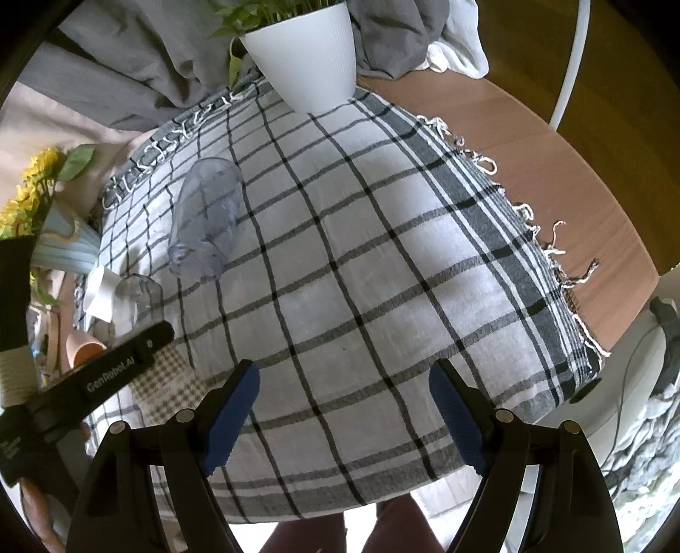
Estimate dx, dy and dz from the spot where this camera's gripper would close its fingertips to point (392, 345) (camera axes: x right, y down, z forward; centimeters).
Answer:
(3.6, 0.4, 6.5)

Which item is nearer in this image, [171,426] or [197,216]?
[171,426]

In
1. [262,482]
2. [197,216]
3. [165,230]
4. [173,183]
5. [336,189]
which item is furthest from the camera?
[173,183]

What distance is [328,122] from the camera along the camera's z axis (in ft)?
0.947

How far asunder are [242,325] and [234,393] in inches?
5.97

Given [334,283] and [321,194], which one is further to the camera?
[321,194]

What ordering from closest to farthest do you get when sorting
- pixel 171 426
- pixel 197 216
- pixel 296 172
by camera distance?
pixel 171 426 → pixel 197 216 → pixel 296 172

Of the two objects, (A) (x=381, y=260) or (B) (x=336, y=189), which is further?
(B) (x=336, y=189)

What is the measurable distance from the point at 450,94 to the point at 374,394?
396 mm

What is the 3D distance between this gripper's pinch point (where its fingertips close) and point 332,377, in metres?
0.075

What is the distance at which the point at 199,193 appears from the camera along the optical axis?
0.724 feet

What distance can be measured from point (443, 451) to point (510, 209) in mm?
214

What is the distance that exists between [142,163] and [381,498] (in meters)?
0.639

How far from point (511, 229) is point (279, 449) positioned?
27.8 cm

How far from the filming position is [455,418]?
0.082 m

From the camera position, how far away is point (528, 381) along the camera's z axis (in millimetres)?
159

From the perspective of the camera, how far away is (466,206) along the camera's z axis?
0.212m

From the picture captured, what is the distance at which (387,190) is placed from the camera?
0.773ft

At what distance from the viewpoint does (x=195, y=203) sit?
0.714 feet

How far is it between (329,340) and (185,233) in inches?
6.53

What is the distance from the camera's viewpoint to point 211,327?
23.6 centimetres

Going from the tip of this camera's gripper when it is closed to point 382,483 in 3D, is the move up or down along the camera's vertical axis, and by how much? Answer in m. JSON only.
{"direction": "down", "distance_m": 0.111}

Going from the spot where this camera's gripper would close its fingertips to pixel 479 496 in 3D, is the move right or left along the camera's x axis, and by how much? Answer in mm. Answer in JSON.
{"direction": "right", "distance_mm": 32}

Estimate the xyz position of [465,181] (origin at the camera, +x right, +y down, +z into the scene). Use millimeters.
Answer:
(118, -108, 219)

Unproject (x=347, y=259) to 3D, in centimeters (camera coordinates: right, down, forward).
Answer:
(0.4, -2.8, 22.4)

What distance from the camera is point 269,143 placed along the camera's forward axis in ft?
0.990

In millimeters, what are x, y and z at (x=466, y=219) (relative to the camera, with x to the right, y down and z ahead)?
(110, -65, 209)
